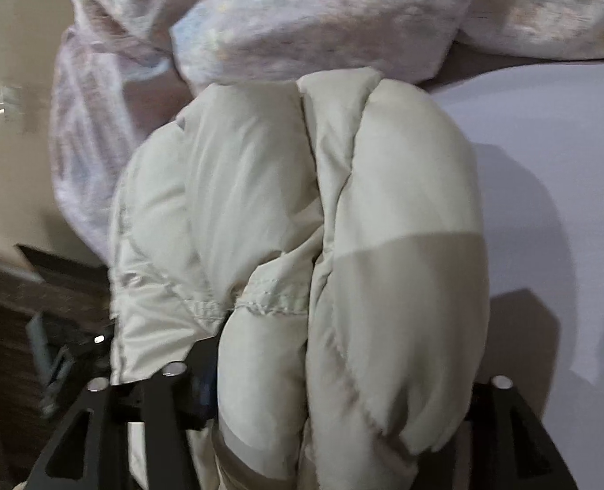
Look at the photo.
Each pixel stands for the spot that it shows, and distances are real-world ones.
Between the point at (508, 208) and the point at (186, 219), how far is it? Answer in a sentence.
Going straight from the point at (186, 219) to the point at (508, 208) covers 0.155 m.
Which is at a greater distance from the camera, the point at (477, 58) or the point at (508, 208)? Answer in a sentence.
For the point at (477, 58) versus the point at (508, 208), the deeper object is the point at (477, 58).
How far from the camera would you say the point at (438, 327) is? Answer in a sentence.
The range from the camera to the point at (438, 327) is 0.060 m.
